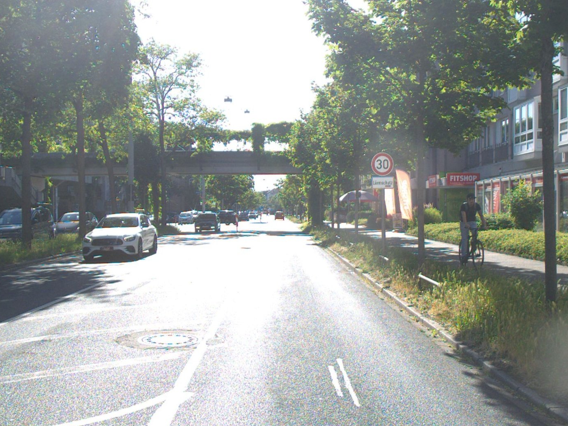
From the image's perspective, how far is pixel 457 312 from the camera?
955 centimetres

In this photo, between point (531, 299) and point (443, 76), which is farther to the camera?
point (443, 76)

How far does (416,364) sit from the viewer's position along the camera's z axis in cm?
707

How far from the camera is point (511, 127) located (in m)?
36.9

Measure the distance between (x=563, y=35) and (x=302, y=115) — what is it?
32491 mm

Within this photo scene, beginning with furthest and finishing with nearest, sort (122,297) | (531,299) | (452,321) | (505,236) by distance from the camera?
1. (505,236)
2. (122,297)
3. (452,321)
4. (531,299)

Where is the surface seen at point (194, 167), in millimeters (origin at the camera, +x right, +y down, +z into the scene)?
(-7500, -3612, 55587)

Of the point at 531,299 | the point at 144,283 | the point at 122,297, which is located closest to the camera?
the point at 531,299

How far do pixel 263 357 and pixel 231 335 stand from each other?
1.42 m

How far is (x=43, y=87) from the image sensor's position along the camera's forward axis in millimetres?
22789

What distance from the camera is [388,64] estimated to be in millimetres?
12611

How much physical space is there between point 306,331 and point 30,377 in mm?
3796

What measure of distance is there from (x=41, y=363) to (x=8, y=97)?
1811cm

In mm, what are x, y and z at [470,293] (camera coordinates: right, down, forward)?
(2943, 1206, 10365)

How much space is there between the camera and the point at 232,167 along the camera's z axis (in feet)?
183

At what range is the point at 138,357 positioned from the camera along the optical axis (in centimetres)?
717

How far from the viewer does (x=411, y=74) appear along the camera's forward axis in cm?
1447

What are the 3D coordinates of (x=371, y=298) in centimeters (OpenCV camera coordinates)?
(166, 156, 1258)

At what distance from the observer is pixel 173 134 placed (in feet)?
174

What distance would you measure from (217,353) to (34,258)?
53.4 feet

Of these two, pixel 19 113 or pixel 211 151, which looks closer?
pixel 19 113

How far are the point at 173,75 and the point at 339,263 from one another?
3429cm

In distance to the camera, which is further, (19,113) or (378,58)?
(19,113)
